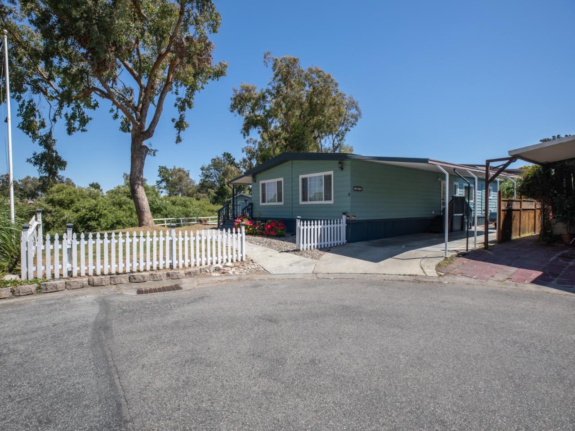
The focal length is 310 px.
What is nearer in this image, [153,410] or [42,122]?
[153,410]

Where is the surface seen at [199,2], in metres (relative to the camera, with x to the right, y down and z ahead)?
(-3.90, -9.39, 13.58)

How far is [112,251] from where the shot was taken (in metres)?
6.37

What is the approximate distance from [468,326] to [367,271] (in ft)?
11.3

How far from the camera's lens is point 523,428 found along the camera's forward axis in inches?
86.7

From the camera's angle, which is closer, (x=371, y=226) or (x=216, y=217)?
(x=371, y=226)

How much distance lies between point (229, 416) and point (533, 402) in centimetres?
235

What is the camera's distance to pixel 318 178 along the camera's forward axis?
12986 mm

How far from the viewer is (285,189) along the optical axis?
14.6 m

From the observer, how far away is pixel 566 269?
735cm

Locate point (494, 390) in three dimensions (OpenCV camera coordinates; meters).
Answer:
(1.71, 1.45, 2.65)

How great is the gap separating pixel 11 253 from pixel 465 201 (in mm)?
17124

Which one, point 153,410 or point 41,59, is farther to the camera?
point 41,59

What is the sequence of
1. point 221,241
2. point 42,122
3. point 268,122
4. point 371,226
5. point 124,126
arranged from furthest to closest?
point 268,122
point 124,126
point 42,122
point 371,226
point 221,241

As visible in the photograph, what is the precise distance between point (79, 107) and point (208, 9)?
8256 millimetres

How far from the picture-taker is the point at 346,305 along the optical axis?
193 inches

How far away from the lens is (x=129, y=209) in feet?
77.2

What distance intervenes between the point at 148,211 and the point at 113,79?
22.2 ft

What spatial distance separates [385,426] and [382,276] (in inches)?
202

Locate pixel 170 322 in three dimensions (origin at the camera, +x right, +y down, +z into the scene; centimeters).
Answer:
(-157, 143, 412)

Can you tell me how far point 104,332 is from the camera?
3.77 metres

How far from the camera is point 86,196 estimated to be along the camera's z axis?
24447mm

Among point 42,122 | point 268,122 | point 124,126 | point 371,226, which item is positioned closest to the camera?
point 371,226
